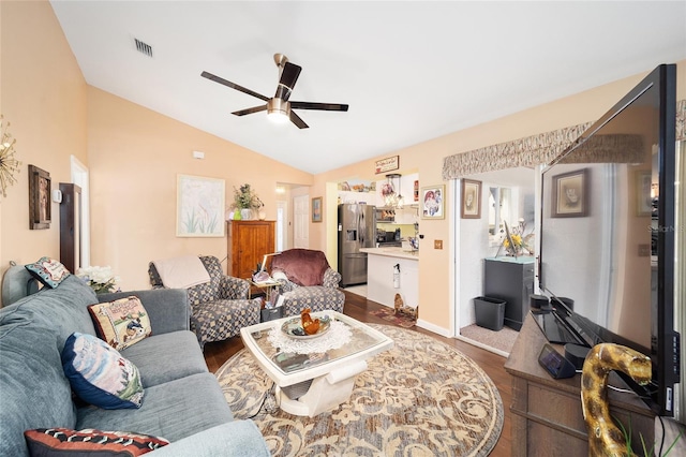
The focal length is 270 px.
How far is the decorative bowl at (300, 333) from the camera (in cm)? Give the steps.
Edge pixels: (280, 329), (330, 326)
Physical span: about 36.8 cm
Apparent span = sqrt((330 - 280)^2 + (329 - 326)^2) = 50 px
Depth = focal length * physical span / apparent span = 270 * 36.8 / 50 = 198.7 cm
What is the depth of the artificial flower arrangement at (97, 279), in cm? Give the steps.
Edge pixels: (79, 277), (115, 275)
Physical span: about 29.1 cm
Apparent span = sqrt((115 - 79)^2 + (277 - 275)^2) = 36 px
Depth = focal length * physical span / apparent span = 270 * 29.1 / 36 = 218.2 cm
